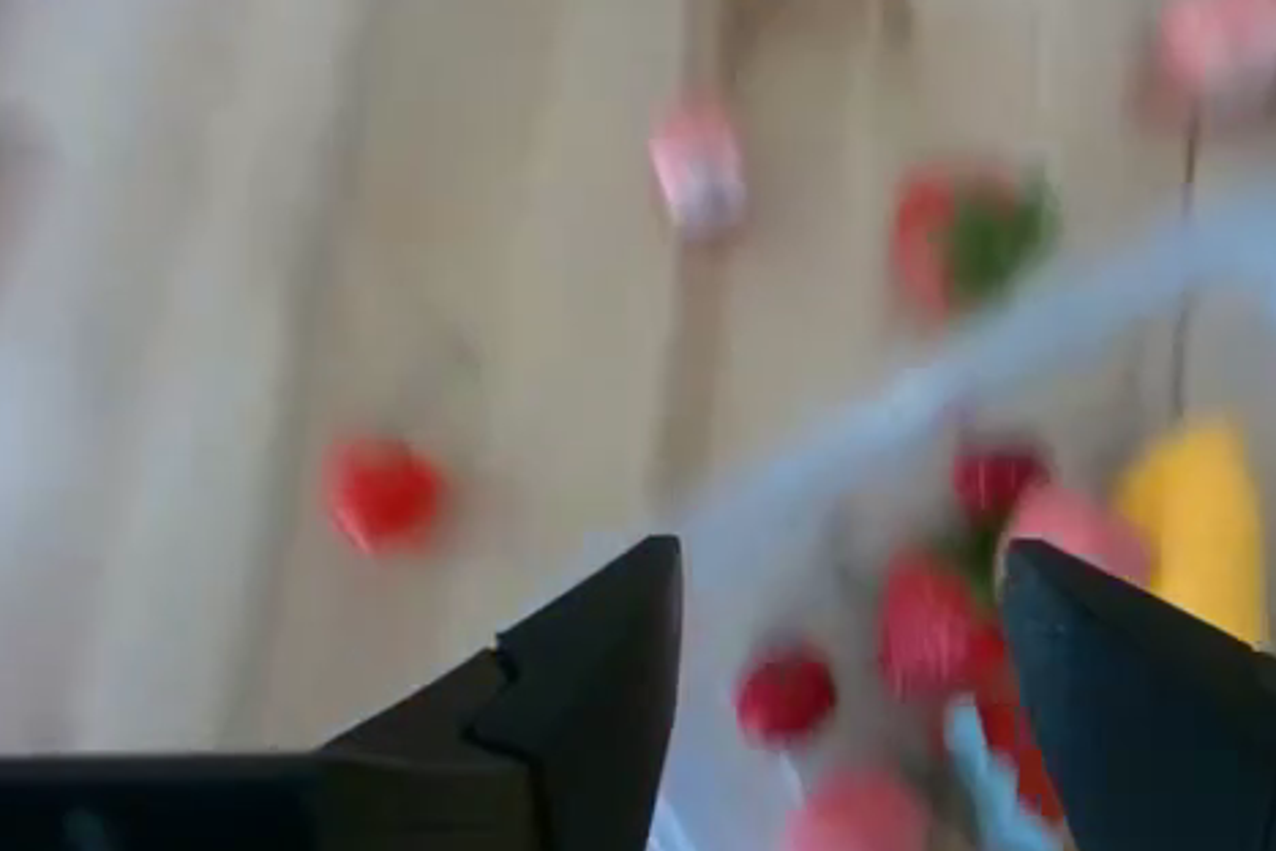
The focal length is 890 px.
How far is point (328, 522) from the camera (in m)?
0.26
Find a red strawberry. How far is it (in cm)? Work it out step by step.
Pixel: (786, 699)
Opposite edges: (736, 714), (832, 682)
Size in pixels = sqrt((832 - 736)^2 + (714 - 682)^2) = 101 px
Actual size: about 2.5 cm
Depth = focal length * actual size / size in pixels = 890 * 2.5 / 101 = 22.0 cm
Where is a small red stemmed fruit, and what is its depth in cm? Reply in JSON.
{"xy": [385, 478], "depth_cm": 22.0}
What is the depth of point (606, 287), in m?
0.27
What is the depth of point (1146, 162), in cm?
23.9
